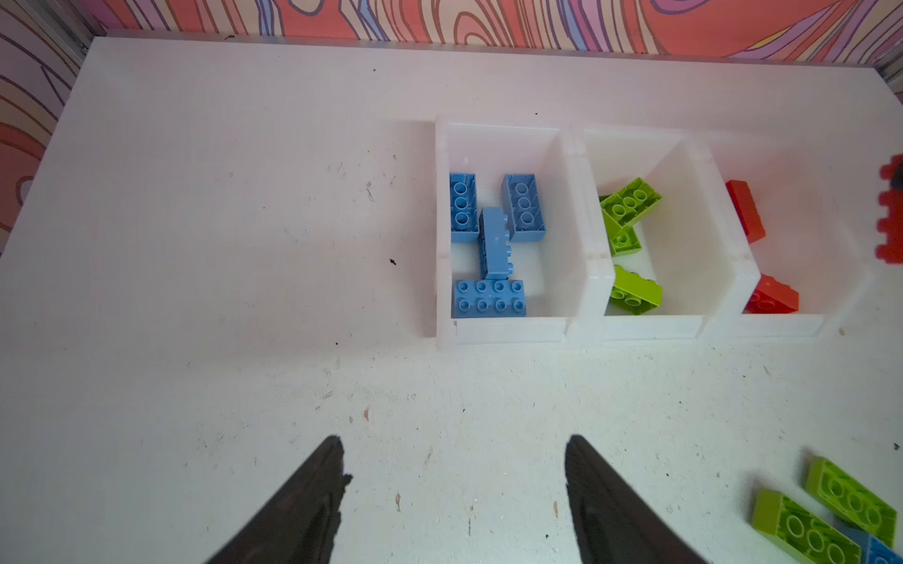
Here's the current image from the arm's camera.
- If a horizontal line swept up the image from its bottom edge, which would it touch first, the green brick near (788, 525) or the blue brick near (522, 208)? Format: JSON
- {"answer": "the green brick"}
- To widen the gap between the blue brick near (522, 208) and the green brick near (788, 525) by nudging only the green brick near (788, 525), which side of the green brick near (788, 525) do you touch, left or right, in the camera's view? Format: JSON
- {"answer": "left"}
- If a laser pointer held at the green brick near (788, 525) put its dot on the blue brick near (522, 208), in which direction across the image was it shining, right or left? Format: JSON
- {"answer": "left"}
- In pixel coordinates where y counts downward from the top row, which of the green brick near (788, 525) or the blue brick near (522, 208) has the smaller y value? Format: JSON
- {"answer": "the blue brick"}
